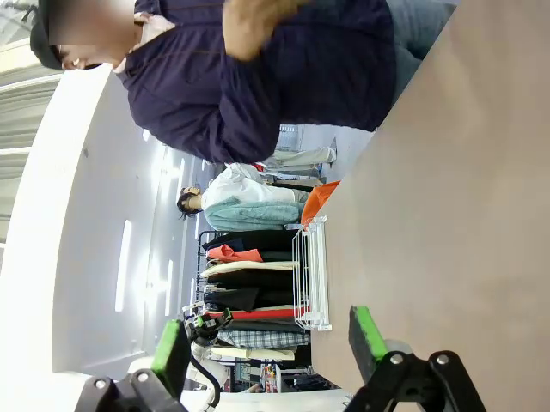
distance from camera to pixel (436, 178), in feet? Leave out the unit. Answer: 1.4
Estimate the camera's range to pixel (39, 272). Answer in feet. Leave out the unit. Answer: 5.7
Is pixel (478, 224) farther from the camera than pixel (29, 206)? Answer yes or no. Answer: no
